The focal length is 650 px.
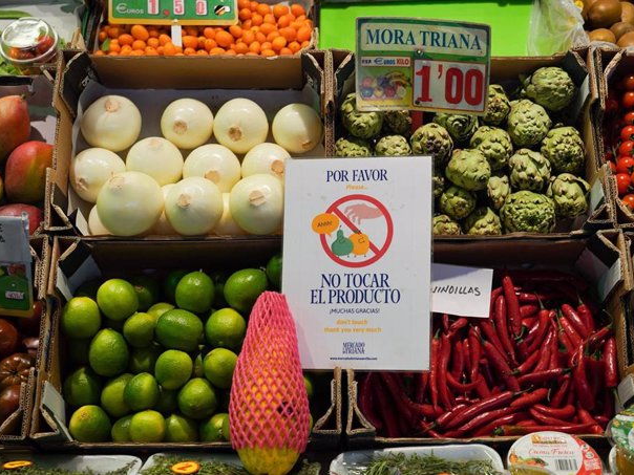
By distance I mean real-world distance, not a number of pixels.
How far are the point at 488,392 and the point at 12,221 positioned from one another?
185cm

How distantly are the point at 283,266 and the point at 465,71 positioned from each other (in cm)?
103

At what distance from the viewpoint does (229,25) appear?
3369mm

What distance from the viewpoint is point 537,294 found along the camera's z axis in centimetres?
265

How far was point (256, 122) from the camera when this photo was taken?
9.09 feet

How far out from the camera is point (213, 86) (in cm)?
303

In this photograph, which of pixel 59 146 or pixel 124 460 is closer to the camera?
pixel 124 460

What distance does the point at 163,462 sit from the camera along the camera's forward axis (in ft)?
6.87

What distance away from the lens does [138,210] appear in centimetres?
245

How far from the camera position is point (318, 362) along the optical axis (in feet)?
7.34

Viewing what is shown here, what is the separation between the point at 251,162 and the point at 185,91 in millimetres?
619

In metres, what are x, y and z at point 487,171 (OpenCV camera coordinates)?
(0.68, -0.26, 2.58)

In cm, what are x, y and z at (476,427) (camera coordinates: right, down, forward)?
(58, 69, 236)

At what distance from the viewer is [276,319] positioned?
212 cm

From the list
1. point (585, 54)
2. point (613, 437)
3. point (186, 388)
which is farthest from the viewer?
point (585, 54)

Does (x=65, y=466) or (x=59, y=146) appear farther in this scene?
(x=59, y=146)

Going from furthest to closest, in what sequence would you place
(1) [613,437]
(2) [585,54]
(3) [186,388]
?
(2) [585,54]
(3) [186,388]
(1) [613,437]

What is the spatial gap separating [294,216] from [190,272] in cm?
54

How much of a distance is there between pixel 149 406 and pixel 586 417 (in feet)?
5.11

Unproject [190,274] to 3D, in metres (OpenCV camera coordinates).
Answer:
(-0.48, 0.14, 2.45)

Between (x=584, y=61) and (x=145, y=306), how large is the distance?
209 centimetres

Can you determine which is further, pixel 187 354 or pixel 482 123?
pixel 482 123

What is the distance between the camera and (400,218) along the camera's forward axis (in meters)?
2.27
